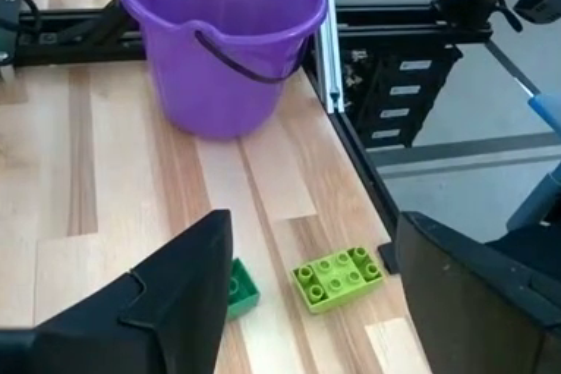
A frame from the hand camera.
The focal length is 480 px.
Looking from the camera, where would a wedge on the light green brick at (340, 279) stop it from drifting sideways into the dark green brick at (242, 288), left or right?
A. left B. right
A.
If the light green brick at (340, 279) were shoved straight toward the dark green brick at (242, 288), which way would it slide in the camera's view, left or right?
A. right B. left
B.
